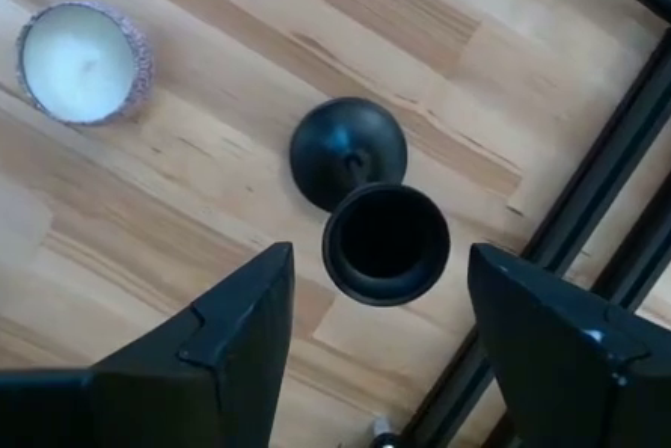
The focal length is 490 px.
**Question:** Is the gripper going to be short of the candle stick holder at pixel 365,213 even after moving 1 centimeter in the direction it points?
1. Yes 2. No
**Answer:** 1

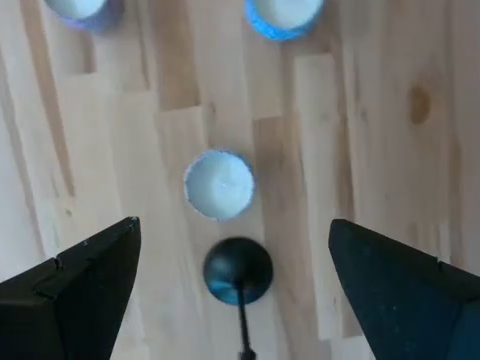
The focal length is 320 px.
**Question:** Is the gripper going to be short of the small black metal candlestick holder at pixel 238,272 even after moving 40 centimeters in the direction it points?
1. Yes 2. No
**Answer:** 2

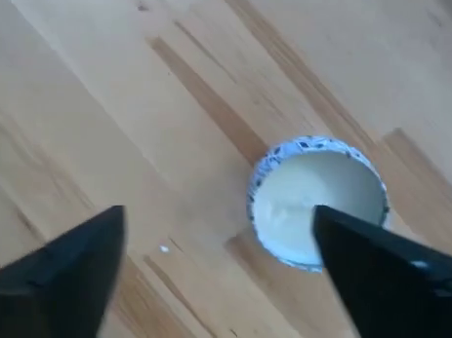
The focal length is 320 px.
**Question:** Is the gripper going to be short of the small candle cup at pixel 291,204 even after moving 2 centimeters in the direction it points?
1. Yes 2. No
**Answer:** 1

